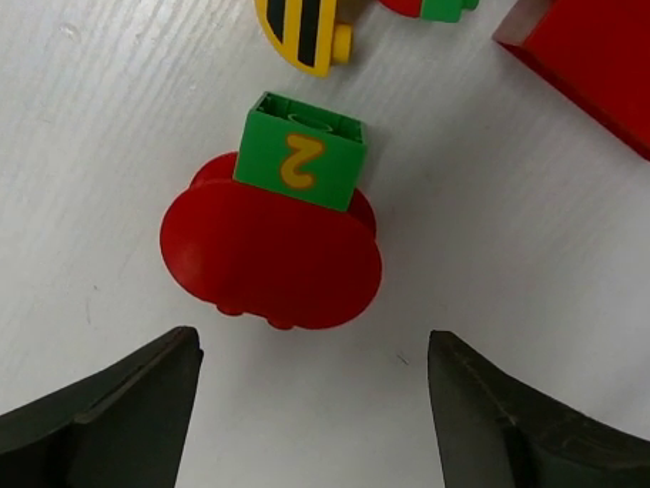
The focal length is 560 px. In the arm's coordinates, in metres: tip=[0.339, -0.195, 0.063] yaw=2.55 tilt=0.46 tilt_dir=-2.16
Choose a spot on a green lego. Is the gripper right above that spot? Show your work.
Green lego: pixel (302, 151)
Where the gripper would land: (313, 313)
Gap right in the picture ≈ -0.002 m
Gap up in the picture ≈ 0.047 m
Picture right, in the arm's axes = (cos(yaw), sin(yaw)) = (cos(2.55), sin(2.55)) = (-0.830, 0.558)
Picture up, in the arm's axes = (-sin(yaw), cos(yaw)) = (-0.558, -0.830)
Move = gap right * picture right + gap up * picture up = -0.002 * (-0.830, 0.558) + 0.047 * (-0.558, -0.830) = (-0.025, -0.040) m
Goal = tip + move = (0.339, -0.195) + (-0.025, -0.040) = (0.314, -0.235) m
Distance to move = sqrt((-0.025)^2 + (-0.040)^2) = 0.047 m
Lined up (within 0.02 m)? 0.047 >= 0.02, so no
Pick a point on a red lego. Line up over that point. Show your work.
Red lego: pixel (642, 24)
Where the gripper would land: (313, 313)
Gap right in the picture ≈ 0.078 m
Gap up in the picture ≈ 0.078 m
Picture right, in the arm's axes = (cos(yaw), sin(yaw)) = (cos(2.55), sin(2.55)) = (-0.830, 0.558)
Picture up, in the arm's axes = (-sin(yaw), cos(yaw)) = (-0.558, -0.830)
Move = gap right * picture right + gap up * picture up = 0.078 * (-0.830, 0.558) + 0.078 * (-0.558, -0.830) = (-0.108, -0.021) m
Goal = tip + move = (0.339, -0.195) + (-0.108, -0.021) = (0.231, -0.216) m
Distance to move = sqrt((-0.108)^2 + (-0.021)^2) = 0.110 m
Lined up before the move (within 0.02 m)? 0.110 >= 0.02, so no
